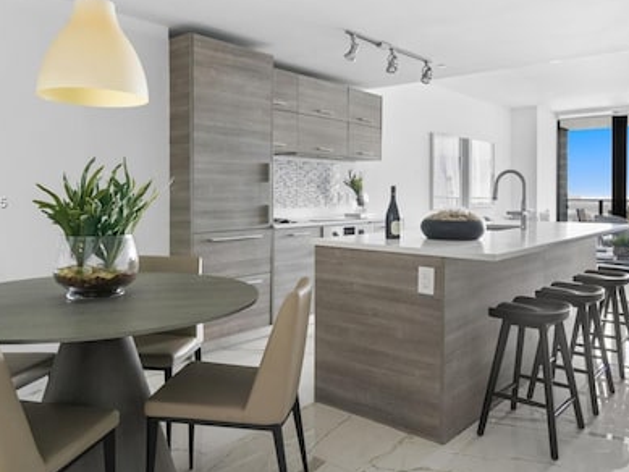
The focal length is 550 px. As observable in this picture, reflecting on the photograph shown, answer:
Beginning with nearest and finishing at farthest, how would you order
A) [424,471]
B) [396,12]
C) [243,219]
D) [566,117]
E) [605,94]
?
[424,471], [396,12], [243,219], [605,94], [566,117]

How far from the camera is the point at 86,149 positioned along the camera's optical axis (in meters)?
3.52

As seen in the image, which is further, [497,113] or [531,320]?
[497,113]

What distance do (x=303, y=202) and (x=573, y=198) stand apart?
24.8 feet

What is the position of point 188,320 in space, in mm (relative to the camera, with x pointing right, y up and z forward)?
(-374, -249, 1658)

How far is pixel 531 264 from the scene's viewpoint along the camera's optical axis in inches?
136

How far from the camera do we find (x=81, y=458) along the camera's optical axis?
177cm

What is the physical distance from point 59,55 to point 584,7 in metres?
3.06

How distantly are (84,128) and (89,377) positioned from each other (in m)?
2.10

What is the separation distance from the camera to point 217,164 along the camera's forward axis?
4.00 m

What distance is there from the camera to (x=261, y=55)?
421 centimetres

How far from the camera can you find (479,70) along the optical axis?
17.0ft

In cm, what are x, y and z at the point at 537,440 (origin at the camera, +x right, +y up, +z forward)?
(103, -94, 260)

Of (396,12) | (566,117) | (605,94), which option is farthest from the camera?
(566,117)

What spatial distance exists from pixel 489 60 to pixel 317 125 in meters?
1.62

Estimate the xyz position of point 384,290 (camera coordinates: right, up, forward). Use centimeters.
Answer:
(34, -26, 273)

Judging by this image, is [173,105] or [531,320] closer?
[531,320]

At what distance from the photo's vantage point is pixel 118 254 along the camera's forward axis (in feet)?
6.47

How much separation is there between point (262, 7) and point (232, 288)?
2061 mm

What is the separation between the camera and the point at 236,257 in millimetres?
4196

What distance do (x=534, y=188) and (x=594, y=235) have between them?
5.66 metres

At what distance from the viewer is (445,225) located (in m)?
2.85

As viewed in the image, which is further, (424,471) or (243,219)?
(243,219)
